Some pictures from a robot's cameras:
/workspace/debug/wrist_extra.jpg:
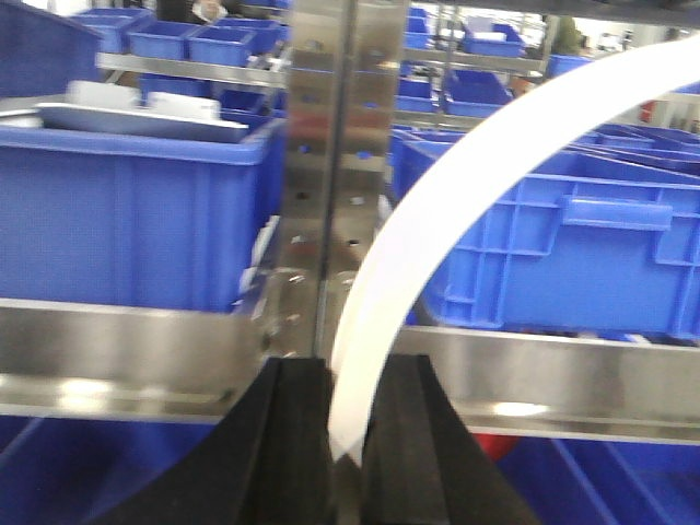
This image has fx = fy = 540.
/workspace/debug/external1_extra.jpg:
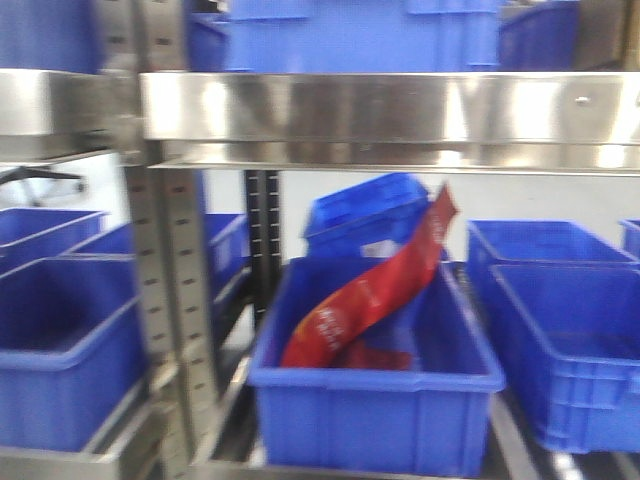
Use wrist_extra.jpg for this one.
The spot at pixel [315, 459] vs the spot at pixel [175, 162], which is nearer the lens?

That would be the spot at pixel [315, 459].

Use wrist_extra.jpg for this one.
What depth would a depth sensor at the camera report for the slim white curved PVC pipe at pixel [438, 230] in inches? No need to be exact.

Somewhere near 4 in.

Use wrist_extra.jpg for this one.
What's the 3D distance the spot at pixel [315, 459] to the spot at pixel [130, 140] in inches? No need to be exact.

That's roughly 15 in.

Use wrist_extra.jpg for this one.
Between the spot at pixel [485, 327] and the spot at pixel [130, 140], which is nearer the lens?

That's the spot at pixel [130, 140].

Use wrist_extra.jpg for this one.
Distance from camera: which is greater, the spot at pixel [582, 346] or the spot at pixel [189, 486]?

The spot at pixel [582, 346].

